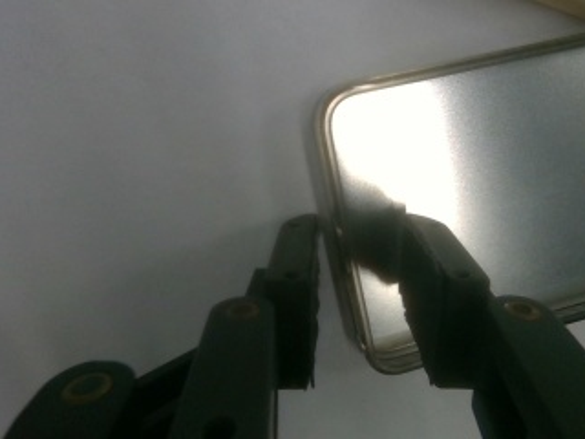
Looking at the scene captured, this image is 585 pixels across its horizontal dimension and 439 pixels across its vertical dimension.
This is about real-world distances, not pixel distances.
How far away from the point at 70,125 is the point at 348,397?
110 mm

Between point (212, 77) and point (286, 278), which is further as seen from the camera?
point (212, 77)

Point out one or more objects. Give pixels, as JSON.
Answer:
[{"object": "dark clear phone case", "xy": [523, 172]}]

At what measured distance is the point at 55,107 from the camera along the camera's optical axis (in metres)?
0.10

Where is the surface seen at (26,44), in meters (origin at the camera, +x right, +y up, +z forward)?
(-0.059, 0.039, 0.093)

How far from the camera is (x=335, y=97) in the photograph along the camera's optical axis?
0.10 m

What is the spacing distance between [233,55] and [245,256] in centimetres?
5.2

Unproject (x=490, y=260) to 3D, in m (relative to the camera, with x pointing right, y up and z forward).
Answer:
(0.061, -0.013, 0.117)

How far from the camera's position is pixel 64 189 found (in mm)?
102

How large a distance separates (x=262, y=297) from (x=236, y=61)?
0.193ft

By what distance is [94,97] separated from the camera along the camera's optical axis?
97 millimetres

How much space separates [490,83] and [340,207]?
5.3 centimetres

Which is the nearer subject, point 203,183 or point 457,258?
point 457,258

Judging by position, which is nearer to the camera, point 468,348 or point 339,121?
point 468,348

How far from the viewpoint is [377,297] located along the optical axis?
11.6cm

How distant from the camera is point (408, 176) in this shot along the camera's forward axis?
0.351ft

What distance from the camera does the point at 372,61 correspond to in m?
0.10

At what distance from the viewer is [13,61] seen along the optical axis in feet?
0.31
